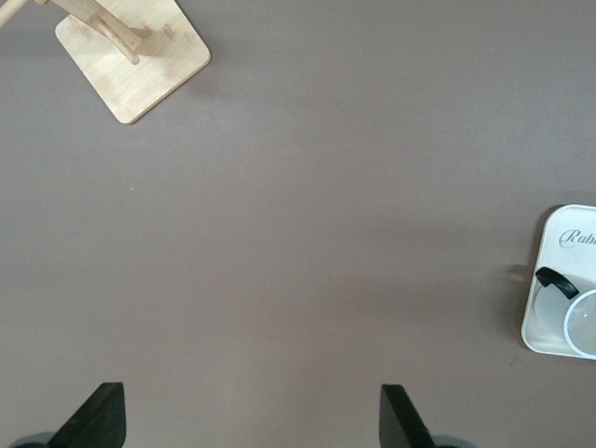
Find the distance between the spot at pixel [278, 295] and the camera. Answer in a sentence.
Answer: It's roughly 64.1 centimeters from the lens.
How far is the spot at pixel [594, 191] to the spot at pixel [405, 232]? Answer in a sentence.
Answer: The distance is about 26.5 centimeters.
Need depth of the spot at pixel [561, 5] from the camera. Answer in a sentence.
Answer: I'd say 58.9 centimeters.
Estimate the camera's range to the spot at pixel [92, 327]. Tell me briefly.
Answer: Maybe 65.1 centimeters.
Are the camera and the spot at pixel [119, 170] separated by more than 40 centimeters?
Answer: yep
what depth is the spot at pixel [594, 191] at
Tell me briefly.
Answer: Looks like 61.9 centimeters.
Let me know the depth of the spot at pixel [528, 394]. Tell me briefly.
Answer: Maybe 65.8 centimeters.
